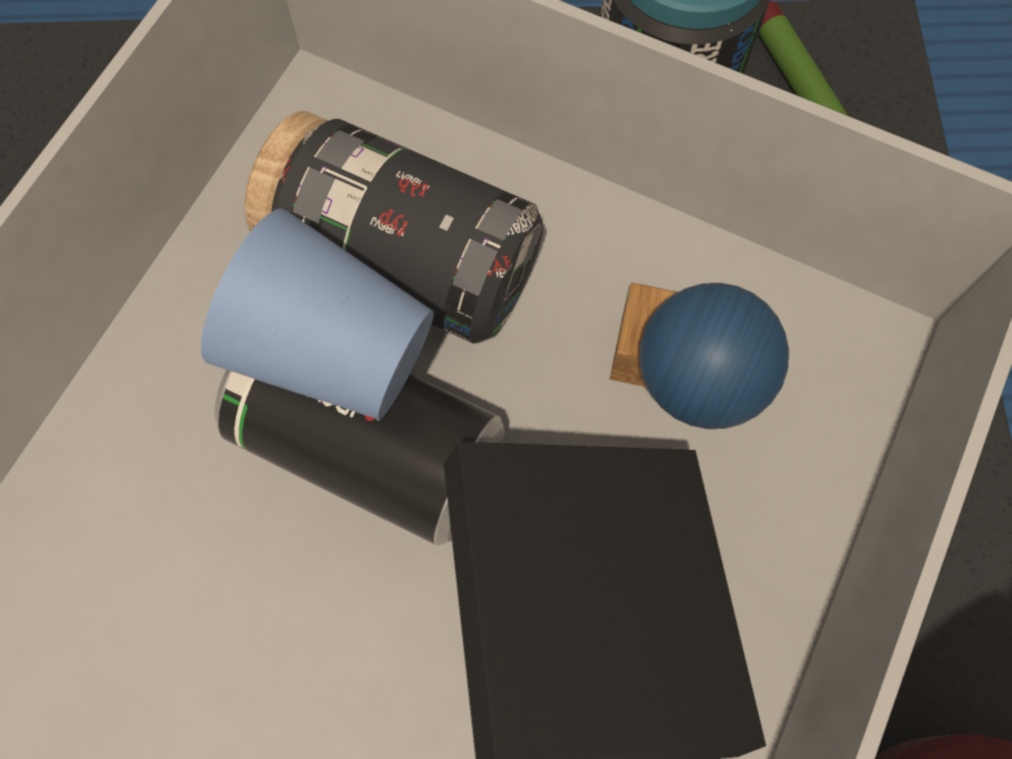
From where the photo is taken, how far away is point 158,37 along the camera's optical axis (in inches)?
18.62

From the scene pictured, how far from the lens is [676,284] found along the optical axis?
1.808ft

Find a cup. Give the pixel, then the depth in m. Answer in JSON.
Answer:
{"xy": [313, 319], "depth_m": 0.407}

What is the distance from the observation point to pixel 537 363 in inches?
21.05

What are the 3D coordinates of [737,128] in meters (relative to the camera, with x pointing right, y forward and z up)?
(0.108, 0.483, 0.117)

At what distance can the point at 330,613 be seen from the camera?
0.490m

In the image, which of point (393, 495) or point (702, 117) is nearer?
point (393, 495)

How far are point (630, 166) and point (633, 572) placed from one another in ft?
0.761

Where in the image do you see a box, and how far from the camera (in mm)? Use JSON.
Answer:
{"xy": [595, 606], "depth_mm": 409}

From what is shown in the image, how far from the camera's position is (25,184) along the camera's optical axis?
43.6 cm

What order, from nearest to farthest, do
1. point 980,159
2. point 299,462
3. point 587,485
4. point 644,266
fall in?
point 587,485 < point 299,462 < point 644,266 < point 980,159

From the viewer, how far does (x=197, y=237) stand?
0.559 meters

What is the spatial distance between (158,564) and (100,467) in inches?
2.33

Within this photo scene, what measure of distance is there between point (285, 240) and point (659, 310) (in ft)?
0.535

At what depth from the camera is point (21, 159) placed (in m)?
0.580

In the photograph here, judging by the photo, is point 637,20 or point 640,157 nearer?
point 637,20

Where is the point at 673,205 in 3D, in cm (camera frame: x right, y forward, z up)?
(9.1, 56.4, 9.5)

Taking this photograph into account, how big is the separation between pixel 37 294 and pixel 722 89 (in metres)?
0.324

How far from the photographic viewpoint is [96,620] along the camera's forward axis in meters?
0.488
